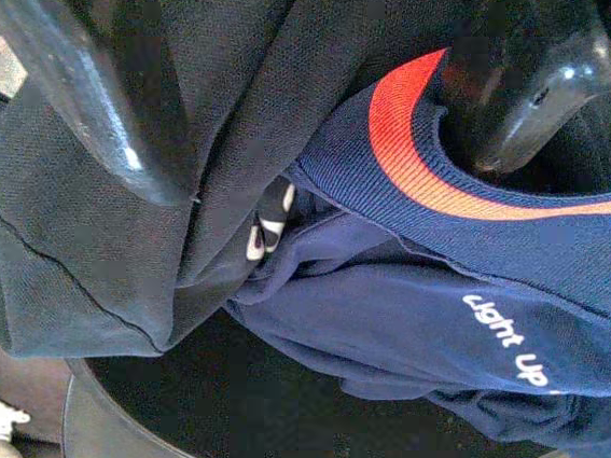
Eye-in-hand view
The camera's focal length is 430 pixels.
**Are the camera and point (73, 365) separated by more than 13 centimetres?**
yes

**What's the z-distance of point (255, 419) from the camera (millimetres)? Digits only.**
280

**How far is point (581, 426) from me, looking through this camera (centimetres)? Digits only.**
21.6

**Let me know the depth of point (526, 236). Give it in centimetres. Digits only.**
10.6

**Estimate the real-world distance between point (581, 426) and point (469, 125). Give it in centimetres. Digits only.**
21.1

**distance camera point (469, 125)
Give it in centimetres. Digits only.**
8.1

